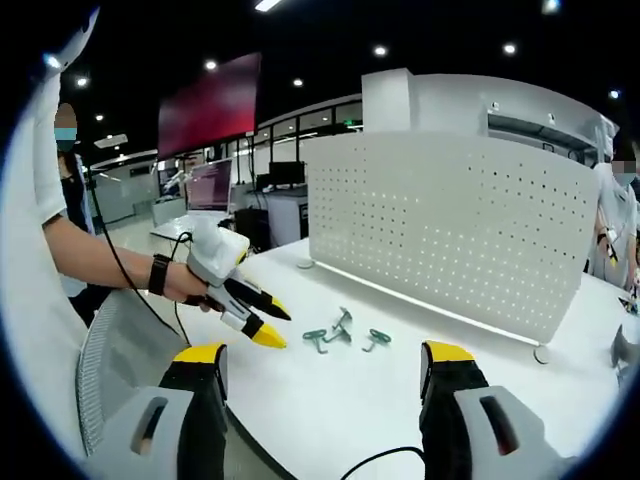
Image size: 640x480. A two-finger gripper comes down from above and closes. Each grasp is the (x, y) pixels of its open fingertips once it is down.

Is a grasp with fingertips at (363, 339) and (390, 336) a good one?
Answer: No

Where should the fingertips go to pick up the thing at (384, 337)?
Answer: [[371, 347], [382, 329]]

